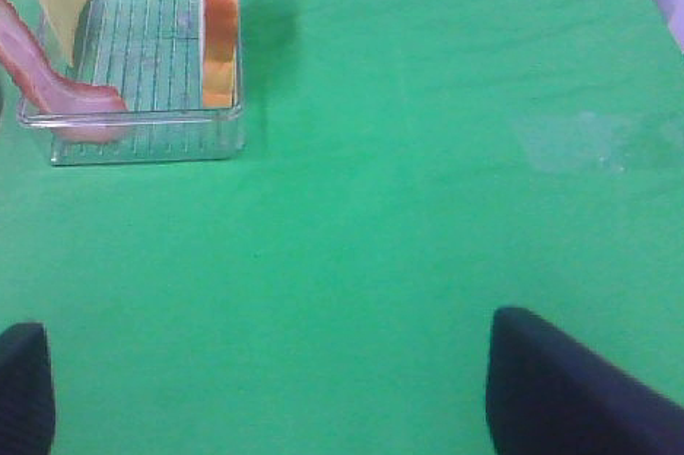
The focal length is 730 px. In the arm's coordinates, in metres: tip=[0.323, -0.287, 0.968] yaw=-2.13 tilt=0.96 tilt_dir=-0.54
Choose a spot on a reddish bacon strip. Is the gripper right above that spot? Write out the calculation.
Reddish bacon strip: pixel (6, 35)
Where the gripper would land: below the picture
Offset right in the picture ~ -0.143 m
Offset up in the picture ~ 0.261 m
Picture right, in the arm's axes = (cos(yaw), sin(yaw)) = (cos(-2.13), sin(-2.13)) = (-0.531, -0.848)
Picture up, in the arm's axes = (-sin(yaw), cos(yaw)) = (0.848, -0.531)
Move = offset right * picture right + offset up * picture up = -0.143 * (-0.531, -0.848) + 0.261 * (0.848, -0.531) = (0.297, -0.017) m
Target = tip + move = (0.323, -0.287) + (0.297, -0.017) = (0.620, -0.304) m
Distance to move = sqrt(0.297**2 + (-0.017)**2) = 0.297 m
Lined up (within 0.02 m)? 0.297 >= 0.02, so no
